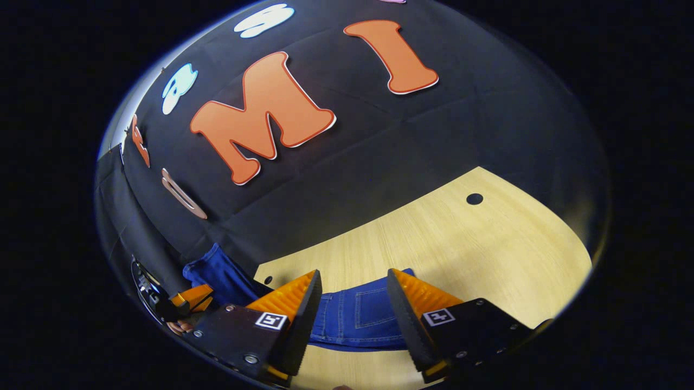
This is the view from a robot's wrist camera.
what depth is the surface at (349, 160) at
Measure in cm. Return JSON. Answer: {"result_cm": 44.4}
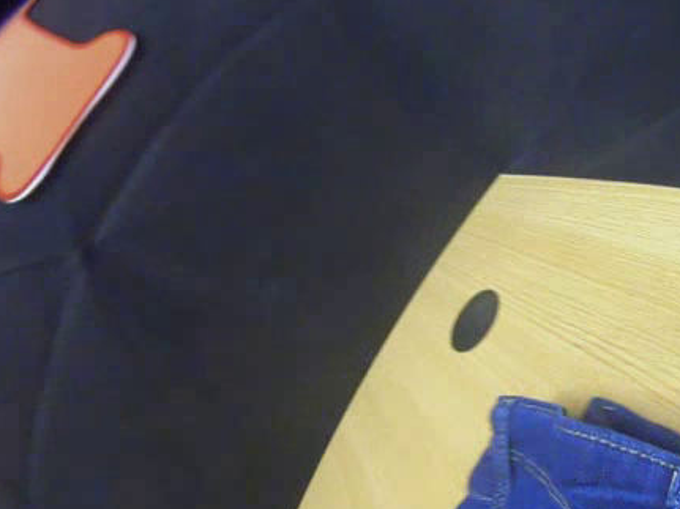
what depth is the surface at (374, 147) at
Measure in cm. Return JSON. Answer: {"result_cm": 46.7}
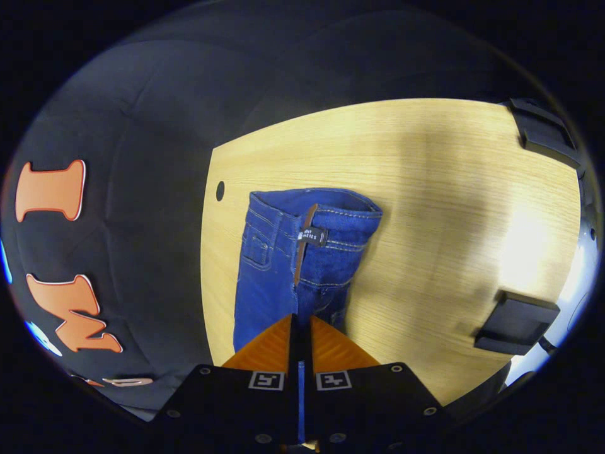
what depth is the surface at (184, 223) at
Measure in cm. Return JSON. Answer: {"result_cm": 53.8}
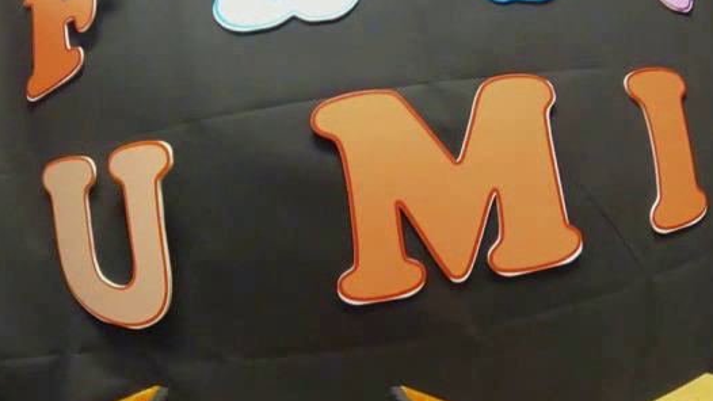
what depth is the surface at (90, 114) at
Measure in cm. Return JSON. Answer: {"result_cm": 60.8}
